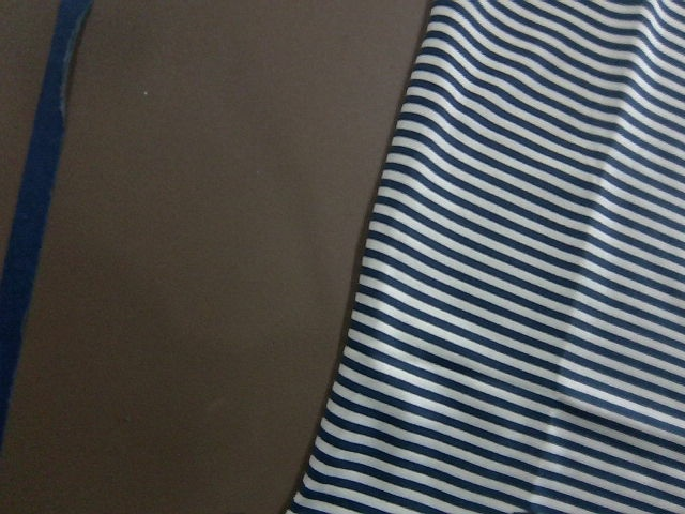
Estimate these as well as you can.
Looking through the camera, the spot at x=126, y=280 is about 16 cm away.
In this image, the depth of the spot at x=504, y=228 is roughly 19 cm.
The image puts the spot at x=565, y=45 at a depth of 20 cm.
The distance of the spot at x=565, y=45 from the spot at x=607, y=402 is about 14 cm.
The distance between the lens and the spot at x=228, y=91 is 17 cm.
